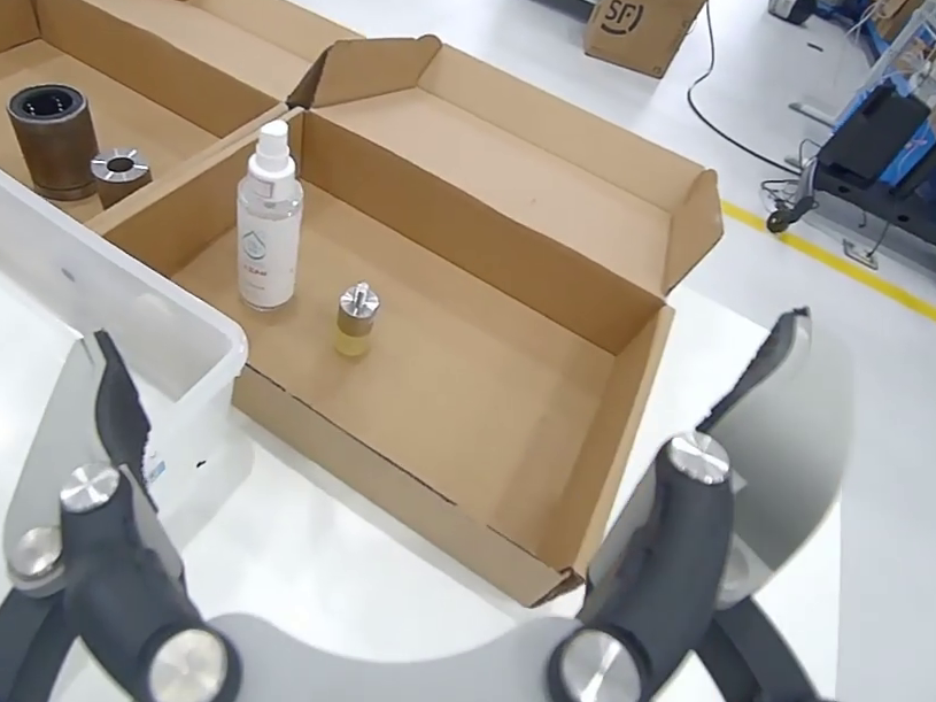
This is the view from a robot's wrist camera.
In a smallest-to-largest lineup, would putting the dark cylindrical bearing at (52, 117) after the box at (639, 25) be a mistake?
=> Yes.
Could a hand that only just wraps around the dark cylindrical bearing manage to wrap around the box at (639, 25)?
=> No.
I want a half-size crop that includes the dark cylindrical bearing. Which half do I discard, right or left?
=> Right.
